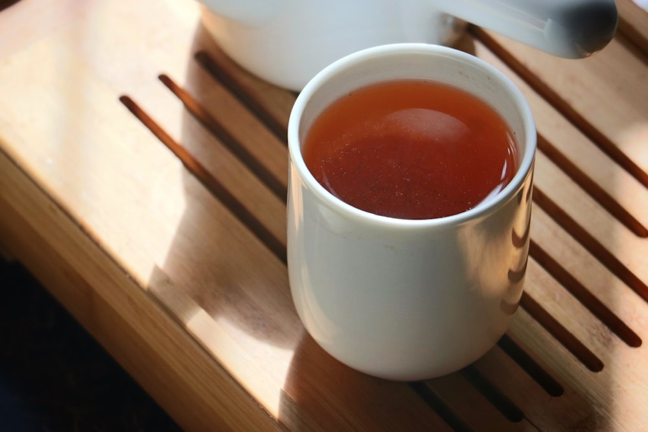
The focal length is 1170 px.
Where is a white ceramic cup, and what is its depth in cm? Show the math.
Location: (399, 259)
Edge pixels: (399, 378), (417, 44)
Apparent size = sqrt((417 - 399)^2 + (378 - 44)^2) = 334 px
Actual size ≈ 9.4 cm
Distance = focal length * actual size / apparent size = 1170 * 9.4 / 334 = 32.9 cm
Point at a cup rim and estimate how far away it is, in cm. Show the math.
Location: (400, 221)
Edge pixels: (288, 126), (534, 146)
Apparent size = sqrt((534 - 288)^2 + (146 - 126)^2) = 247 px
Actual size ≈ 6.8 cm
Distance = focal length * actual size / apparent size = 1170 * 6.8 / 247 = 32.2 cm
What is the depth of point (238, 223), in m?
0.415
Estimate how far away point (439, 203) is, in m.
0.327
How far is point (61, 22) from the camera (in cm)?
46.2
